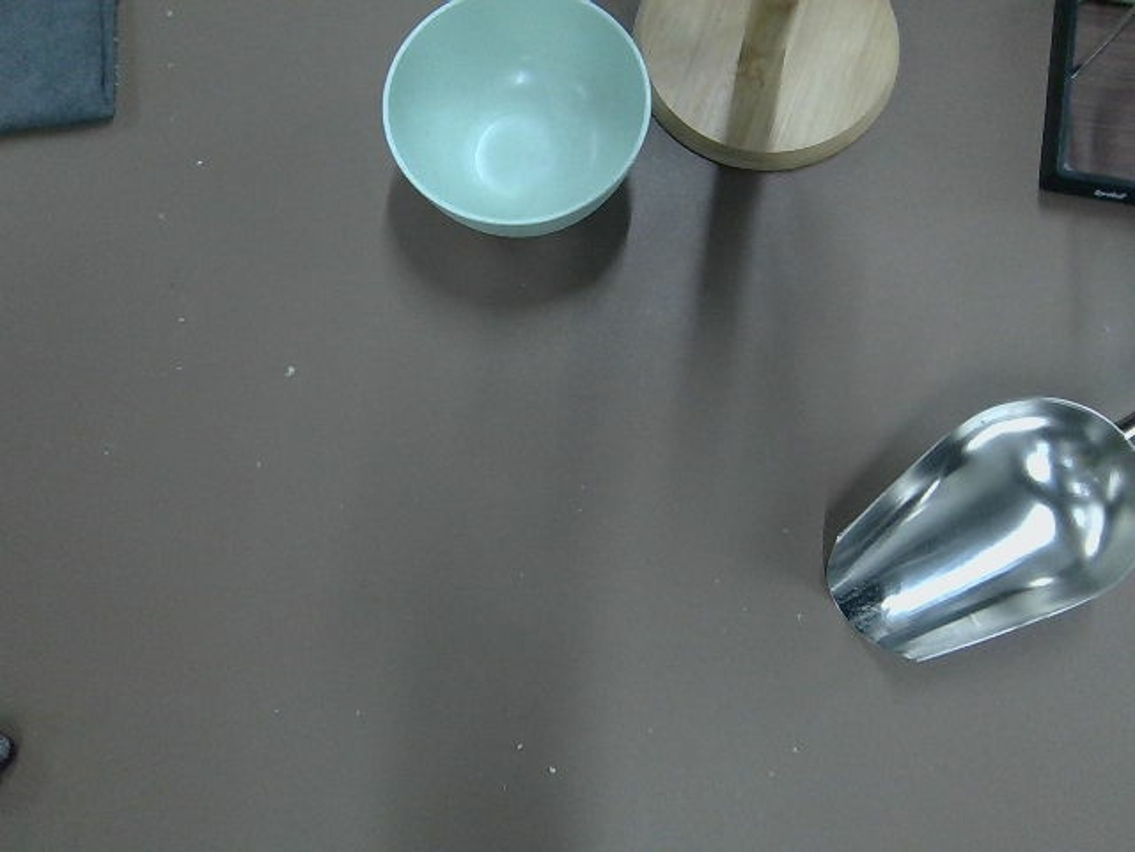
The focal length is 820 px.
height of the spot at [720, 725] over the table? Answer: 0.0 cm
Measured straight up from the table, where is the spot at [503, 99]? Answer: 1.6 cm
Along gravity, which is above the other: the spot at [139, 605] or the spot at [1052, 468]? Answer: the spot at [1052, 468]
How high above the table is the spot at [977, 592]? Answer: 2.3 cm
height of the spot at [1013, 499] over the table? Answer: 2.5 cm
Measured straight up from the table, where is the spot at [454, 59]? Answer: 3.8 cm
